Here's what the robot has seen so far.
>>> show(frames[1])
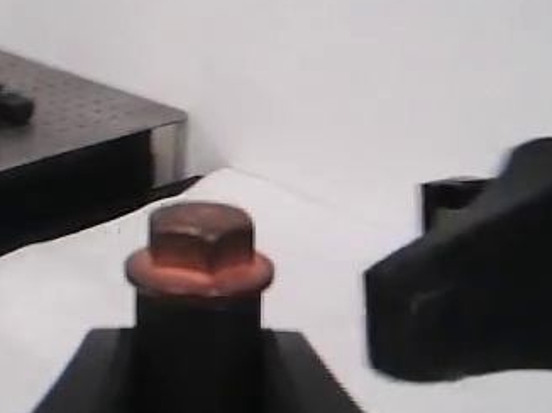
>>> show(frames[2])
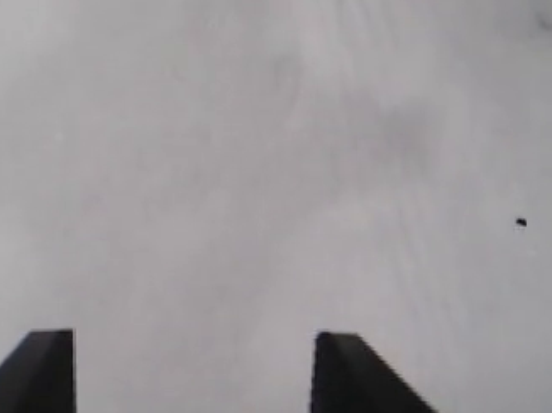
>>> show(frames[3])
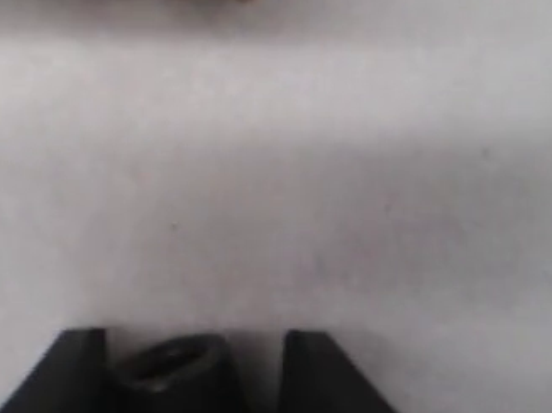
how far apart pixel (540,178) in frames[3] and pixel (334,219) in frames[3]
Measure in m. 0.031
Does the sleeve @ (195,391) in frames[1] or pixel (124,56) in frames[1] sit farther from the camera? pixel (124,56) in frames[1]
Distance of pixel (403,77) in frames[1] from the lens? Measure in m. 0.708
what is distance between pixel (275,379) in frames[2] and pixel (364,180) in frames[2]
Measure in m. 0.074
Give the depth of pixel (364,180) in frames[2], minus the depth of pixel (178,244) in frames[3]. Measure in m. 0.169
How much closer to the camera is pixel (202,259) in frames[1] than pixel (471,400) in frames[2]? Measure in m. 0.183
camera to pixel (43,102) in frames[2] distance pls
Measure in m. 0.275
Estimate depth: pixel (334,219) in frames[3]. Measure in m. 0.125
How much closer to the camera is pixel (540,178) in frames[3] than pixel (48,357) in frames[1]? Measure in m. 0.409
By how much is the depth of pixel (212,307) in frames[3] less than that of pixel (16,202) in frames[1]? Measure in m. 0.556
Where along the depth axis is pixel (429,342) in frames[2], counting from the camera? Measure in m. 0.288
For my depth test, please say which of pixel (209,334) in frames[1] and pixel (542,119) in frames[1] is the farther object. pixel (542,119) in frames[1]
